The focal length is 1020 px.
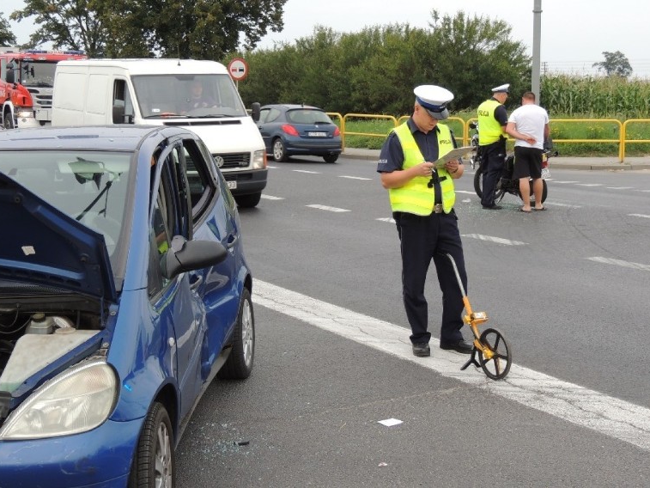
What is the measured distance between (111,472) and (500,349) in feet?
11.5

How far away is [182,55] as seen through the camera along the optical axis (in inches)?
1962

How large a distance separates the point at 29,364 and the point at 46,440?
0.44 metres

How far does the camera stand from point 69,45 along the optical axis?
71038 millimetres

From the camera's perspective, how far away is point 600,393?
6.02 meters

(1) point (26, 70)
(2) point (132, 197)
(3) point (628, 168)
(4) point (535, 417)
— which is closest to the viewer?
(2) point (132, 197)

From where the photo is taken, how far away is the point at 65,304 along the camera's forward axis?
13.8 feet

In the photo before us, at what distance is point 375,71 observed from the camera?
4390cm

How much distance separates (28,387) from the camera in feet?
12.3

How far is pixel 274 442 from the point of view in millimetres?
5215

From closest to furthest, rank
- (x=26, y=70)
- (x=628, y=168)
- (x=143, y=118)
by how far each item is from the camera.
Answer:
(x=143, y=118) < (x=628, y=168) < (x=26, y=70)

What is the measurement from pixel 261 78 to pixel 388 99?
1291 centimetres

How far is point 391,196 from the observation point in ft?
22.3

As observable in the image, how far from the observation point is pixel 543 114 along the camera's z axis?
15.0 m

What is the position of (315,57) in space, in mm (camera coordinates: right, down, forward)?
(-465, -9150, 50189)

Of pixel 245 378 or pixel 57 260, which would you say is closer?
pixel 57 260

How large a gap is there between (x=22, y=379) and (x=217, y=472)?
1288mm

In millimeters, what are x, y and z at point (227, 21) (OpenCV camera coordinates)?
(-4782, -10843, 49823)

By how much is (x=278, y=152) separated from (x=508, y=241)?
1477 centimetres

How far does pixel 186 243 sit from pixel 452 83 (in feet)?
123

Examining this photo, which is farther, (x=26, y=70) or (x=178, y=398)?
(x=26, y=70)

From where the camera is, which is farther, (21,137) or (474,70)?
(474,70)

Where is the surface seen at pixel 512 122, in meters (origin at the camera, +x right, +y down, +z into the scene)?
(2.77, -1.80, 15.06)
